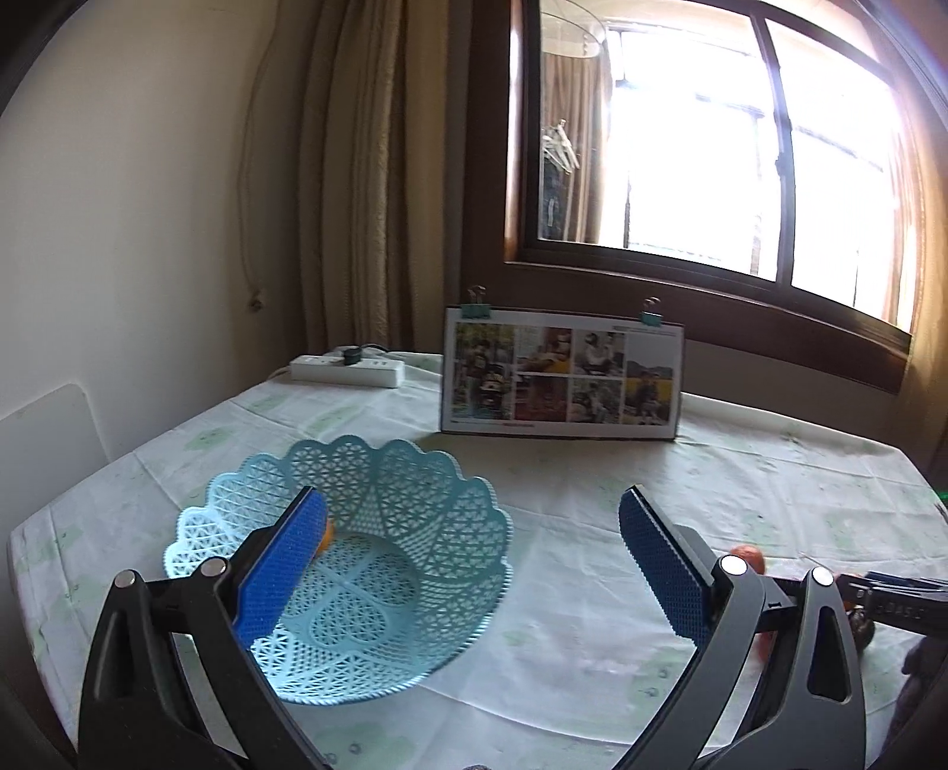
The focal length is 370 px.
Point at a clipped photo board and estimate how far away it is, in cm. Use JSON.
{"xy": [521, 372], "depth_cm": 40.6}
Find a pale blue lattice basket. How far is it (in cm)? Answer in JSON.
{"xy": [413, 578], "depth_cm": 22.0}
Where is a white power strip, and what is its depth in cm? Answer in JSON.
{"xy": [377, 372], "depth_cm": 52.6}
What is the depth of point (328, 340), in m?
0.879
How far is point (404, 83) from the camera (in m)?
0.616
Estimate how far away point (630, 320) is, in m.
0.396
